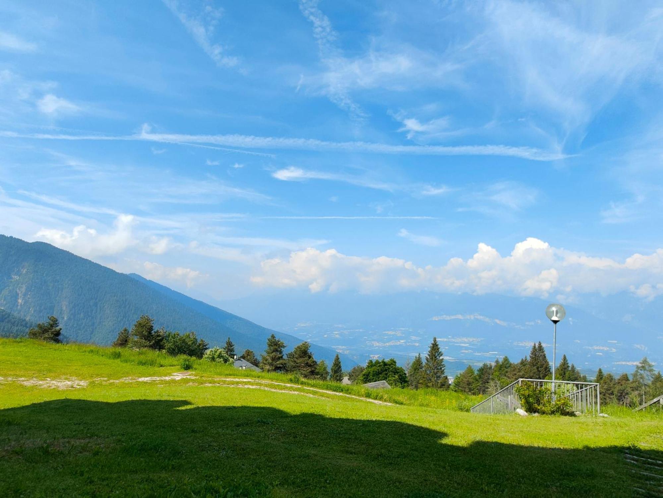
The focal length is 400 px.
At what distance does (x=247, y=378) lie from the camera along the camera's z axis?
2489 cm

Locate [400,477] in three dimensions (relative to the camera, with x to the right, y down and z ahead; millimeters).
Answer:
(1298, 4301, 7465)

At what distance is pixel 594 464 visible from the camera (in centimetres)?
837

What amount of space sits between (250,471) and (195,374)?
61.6ft

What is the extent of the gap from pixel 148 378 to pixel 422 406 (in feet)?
52.0

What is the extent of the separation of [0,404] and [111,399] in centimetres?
344

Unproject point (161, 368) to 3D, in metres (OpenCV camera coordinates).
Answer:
(-11.32, 7.93, 26.41)

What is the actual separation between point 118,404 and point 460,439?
1161cm

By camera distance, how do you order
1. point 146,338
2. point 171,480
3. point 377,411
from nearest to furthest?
point 171,480, point 377,411, point 146,338

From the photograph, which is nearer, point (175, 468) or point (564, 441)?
point (175, 468)

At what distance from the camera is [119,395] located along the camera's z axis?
1608 cm

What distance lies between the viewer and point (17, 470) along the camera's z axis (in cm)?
641

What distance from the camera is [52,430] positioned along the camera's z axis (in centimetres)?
928

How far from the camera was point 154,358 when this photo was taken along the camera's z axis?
92.5 ft

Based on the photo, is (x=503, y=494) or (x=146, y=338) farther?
(x=146, y=338)

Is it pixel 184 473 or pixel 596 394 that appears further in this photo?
pixel 596 394

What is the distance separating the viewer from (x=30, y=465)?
6727 mm

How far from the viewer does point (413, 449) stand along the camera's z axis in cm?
941

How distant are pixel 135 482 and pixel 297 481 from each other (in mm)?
2632

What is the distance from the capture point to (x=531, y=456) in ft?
29.1

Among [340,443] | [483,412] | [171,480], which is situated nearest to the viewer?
[171,480]

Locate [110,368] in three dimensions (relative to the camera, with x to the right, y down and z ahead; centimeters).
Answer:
(-1337, 722, 2391)

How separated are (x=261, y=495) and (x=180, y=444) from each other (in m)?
3.64
